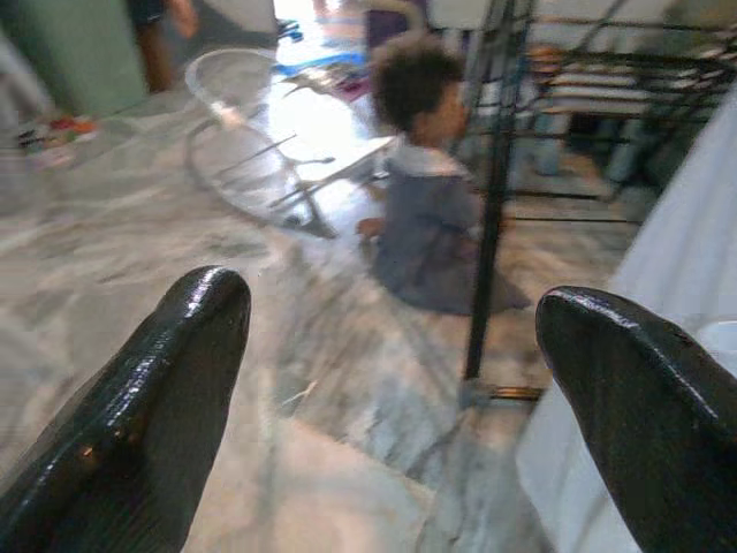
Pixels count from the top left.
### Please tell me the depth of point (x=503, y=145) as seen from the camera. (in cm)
74.2

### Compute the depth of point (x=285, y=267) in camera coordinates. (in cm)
122.4

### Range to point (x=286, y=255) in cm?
126.4

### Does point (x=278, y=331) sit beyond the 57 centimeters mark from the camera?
Yes.

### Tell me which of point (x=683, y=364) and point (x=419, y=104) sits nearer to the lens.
point (x=683, y=364)

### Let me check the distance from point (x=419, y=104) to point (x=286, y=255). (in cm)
55.1

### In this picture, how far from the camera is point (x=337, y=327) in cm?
107.7

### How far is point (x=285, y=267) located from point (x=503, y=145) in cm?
67.8

